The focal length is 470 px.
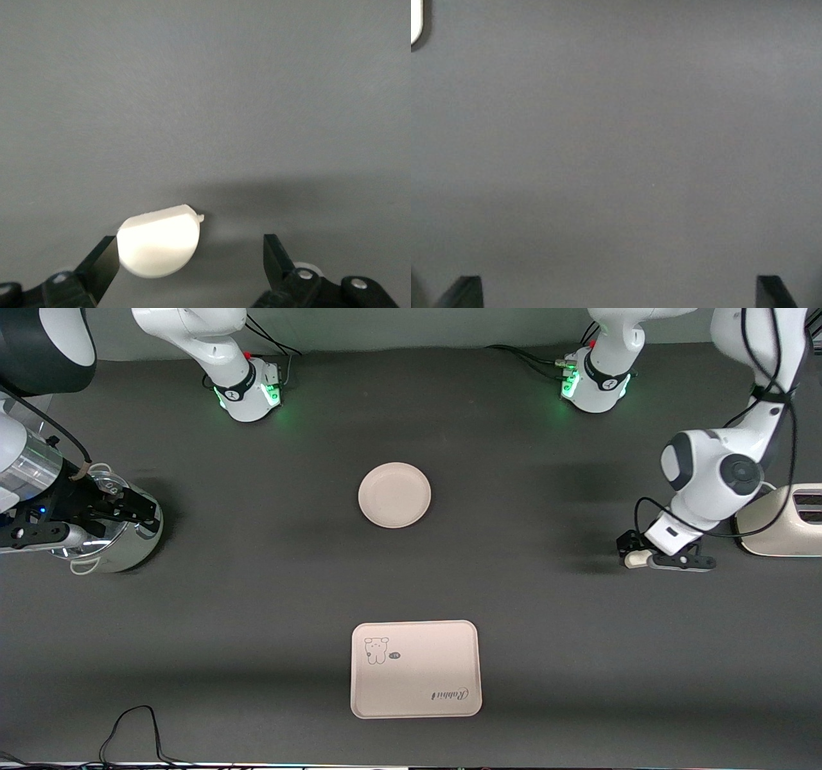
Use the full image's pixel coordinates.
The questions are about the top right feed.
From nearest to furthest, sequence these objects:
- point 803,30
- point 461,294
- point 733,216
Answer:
point 461,294 → point 803,30 → point 733,216

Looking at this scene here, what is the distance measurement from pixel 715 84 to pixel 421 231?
1.385 feet

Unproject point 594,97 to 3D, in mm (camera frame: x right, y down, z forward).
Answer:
(-27, -69, 575)

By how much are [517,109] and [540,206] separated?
0.12 meters

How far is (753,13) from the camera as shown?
54.3 cm

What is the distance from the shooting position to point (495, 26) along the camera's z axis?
573mm

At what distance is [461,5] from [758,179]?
42.6 centimetres

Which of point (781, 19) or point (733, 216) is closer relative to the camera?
point (781, 19)

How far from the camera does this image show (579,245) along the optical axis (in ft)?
1.99

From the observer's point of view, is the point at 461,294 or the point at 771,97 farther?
the point at 771,97

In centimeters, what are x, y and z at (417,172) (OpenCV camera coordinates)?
(-25.4, 2.3, 61.0)

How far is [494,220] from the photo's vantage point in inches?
24.06

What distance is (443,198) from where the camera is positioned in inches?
24.12

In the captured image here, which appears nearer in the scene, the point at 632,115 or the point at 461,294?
the point at 461,294

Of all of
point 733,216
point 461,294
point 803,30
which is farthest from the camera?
point 733,216

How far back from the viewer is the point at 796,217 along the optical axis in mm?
576

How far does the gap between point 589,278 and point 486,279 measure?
13.6cm

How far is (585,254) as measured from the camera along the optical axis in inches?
23.90

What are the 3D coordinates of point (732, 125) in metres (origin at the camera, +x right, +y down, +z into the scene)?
(0.143, -0.035, 0.565)

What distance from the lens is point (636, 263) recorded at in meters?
0.60

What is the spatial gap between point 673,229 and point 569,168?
152 millimetres

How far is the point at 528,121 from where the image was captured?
1.925 feet

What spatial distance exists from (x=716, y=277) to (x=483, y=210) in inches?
12.22
